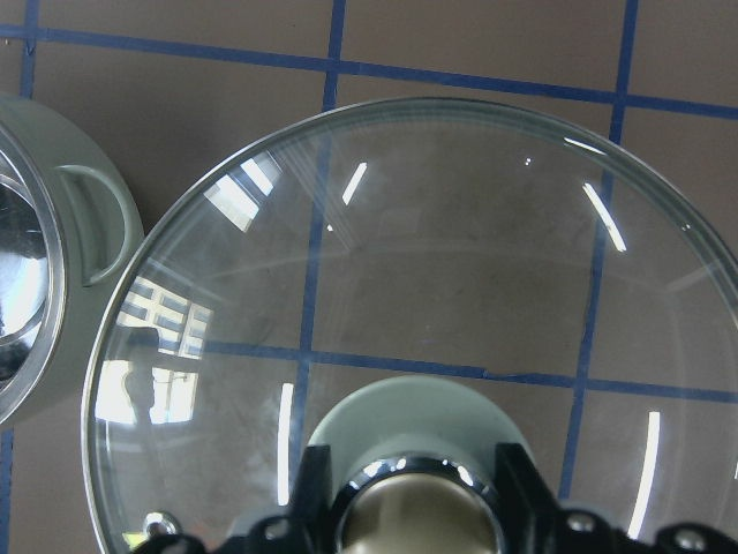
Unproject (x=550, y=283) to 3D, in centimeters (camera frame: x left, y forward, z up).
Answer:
(-14.0, 42.8, -0.8)

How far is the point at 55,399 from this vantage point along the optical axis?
0.351 metres

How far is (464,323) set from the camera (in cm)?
40.8

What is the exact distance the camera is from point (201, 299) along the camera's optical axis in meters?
0.227

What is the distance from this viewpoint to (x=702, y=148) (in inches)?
17.20

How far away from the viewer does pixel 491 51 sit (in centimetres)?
42.8

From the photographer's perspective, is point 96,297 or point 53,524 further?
point 53,524

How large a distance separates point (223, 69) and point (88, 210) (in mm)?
170

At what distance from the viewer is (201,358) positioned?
0.764 ft

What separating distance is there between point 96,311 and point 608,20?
43.7 cm

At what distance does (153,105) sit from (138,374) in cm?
28.7

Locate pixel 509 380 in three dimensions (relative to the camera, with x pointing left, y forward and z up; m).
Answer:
(-0.115, 0.460, -0.092)

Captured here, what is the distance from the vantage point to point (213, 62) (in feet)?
1.392

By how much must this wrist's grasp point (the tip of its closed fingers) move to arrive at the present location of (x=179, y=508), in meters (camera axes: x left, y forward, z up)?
(0.091, 0.056, -0.035)

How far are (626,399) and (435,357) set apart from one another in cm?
15.9

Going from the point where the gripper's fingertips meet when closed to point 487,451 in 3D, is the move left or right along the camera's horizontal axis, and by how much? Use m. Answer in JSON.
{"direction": "right", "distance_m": 0.021}

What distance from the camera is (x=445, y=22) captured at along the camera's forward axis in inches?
16.72

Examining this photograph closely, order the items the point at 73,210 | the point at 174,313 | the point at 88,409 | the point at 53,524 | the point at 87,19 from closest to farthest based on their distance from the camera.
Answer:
the point at 88,409
the point at 174,313
the point at 73,210
the point at 87,19
the point at 53,524

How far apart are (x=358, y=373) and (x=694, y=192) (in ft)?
1.035

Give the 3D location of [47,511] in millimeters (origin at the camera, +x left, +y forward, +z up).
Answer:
(282, 455, -205)

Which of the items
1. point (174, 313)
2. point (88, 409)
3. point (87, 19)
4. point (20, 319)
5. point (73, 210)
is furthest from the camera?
point (87, 19)

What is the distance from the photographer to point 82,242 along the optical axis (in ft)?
1.029

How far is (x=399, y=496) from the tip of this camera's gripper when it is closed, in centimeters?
2.7

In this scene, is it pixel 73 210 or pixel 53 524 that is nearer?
pixel 73 210

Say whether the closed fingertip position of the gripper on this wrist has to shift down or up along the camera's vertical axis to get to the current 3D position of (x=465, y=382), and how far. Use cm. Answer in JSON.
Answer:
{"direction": "down", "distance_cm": 3.1}

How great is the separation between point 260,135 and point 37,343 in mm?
220

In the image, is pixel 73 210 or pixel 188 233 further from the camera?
pixel 73 210
